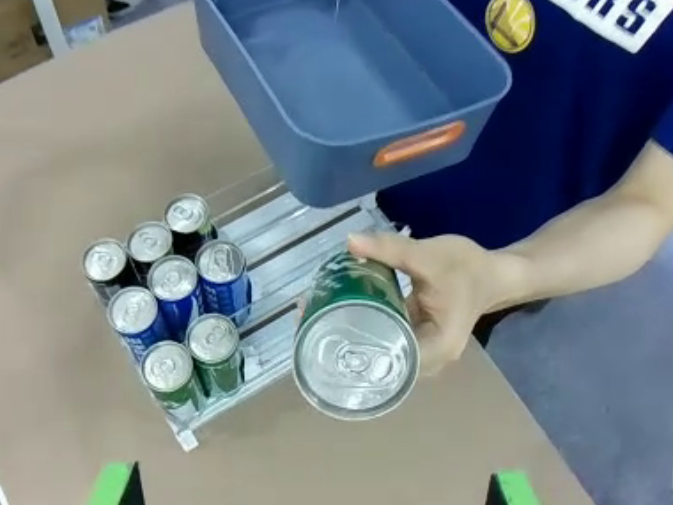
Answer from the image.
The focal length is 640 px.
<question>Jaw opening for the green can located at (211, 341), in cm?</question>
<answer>around 4.5 centimeters</answer>
